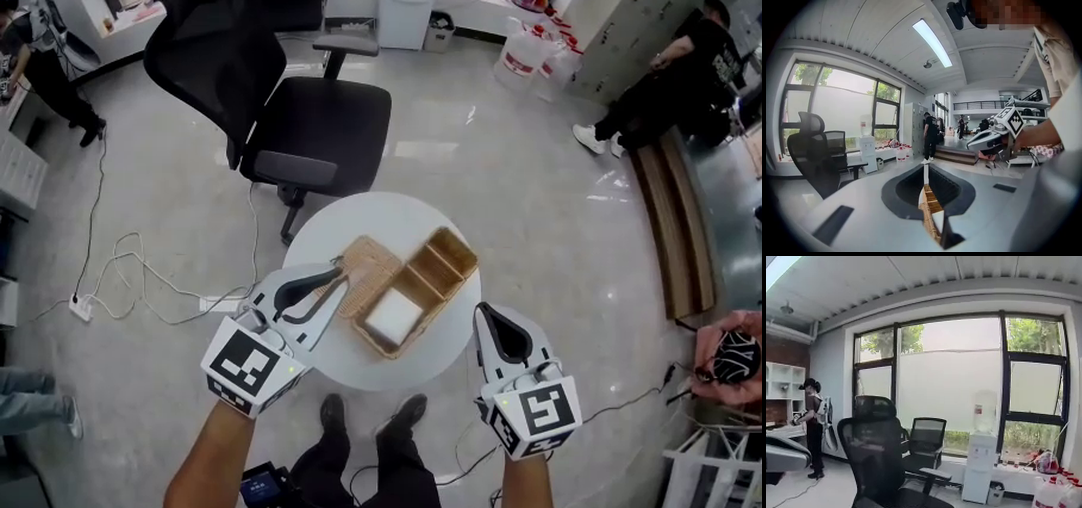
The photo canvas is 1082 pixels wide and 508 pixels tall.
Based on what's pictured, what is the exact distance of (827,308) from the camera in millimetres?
2664

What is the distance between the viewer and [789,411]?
2461 mm

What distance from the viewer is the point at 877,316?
8.879 feet

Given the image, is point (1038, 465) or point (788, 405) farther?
point (788, 405)

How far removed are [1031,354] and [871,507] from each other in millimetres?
2588

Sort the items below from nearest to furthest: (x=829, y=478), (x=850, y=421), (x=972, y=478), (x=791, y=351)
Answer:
1. (x=850, y=421)
2. (x=972, y=478)
3. (x=829, y=478)
4. (x=791, y=351)

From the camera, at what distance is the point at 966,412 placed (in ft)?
7.772

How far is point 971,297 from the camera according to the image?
2.262m

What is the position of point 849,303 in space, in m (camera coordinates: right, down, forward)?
(-1.236, -1.458, 2.652)

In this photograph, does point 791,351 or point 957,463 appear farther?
point 791,351

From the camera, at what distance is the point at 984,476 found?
1.547m

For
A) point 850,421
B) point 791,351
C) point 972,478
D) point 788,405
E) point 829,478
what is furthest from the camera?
point 791,351

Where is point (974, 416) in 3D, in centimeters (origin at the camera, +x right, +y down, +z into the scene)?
(59.3, 37.4, 180.3)

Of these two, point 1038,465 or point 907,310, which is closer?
point 1038,465

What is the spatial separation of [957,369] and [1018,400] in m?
0.982

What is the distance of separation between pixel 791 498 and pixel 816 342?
321.8 cm

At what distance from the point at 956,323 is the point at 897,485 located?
2.486 m

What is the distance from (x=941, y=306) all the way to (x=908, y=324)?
26.52 inches

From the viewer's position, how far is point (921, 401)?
2609 mm

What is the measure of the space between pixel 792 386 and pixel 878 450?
283.2 cm

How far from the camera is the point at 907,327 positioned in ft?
9.532

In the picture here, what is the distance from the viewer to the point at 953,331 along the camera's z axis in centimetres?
264.2

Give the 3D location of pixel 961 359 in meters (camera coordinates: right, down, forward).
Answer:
(0.563, -0.343, 2.529)
